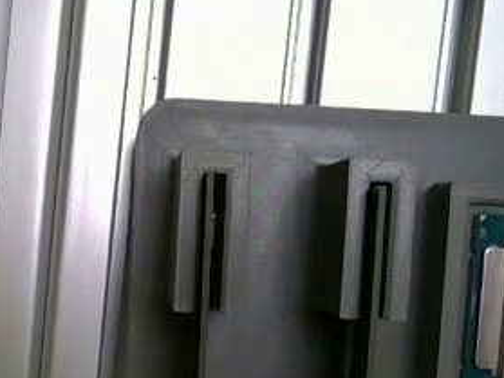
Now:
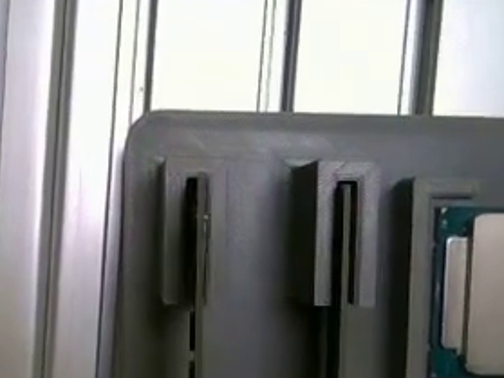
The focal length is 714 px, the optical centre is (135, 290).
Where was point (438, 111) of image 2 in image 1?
[477, 109]
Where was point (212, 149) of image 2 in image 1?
[231, 143]
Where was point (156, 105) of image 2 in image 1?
[170, 94]
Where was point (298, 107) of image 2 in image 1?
[325, 100]
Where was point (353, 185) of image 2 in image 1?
[387, 187]
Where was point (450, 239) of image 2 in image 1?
[489, 250]
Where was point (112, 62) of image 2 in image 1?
[125, 45]
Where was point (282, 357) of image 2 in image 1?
[300, 372]
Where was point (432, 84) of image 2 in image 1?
[471, 80]
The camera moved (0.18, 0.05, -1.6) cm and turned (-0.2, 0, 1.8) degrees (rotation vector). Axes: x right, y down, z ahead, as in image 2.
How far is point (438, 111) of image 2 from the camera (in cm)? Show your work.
Match in image 1: (477, 109)
Lens distortion: small
Without the rotation = (477, 109) rotated by (0.2, 0, -1.8) degrees = (471, 96)
Shift in x = 471 - 438 = 33 px
Pixels from centre = 471 - 135 = 336 px
Depth = (focal length * move right - pixels from centre * move ahead) / shift = (714 * 0.18 - 336 * (-1.6)) / 33 = (128.52 - (-537.6)) / 33 = 666.12 / 33 = 20.2 cm
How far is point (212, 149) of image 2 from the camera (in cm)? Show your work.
Match in image 1: (231, 143)
Lens distortion: small
Without the rotation = (231, 143) rotated by (0.2, 0, -1.8) degrees = (226, 137)
Shift in x = 226 - 212 = 14 px
Pixels from centre = 226 - 135 = 91 px
Depth = (focal length * move right - pixels from centre * move ahead) / shift = (714 * 0.18 - 91 * (-1.6)) / 14 = (128.52 - (-145.6)) / 14 = 274.12 / 14 = 19.6 cm
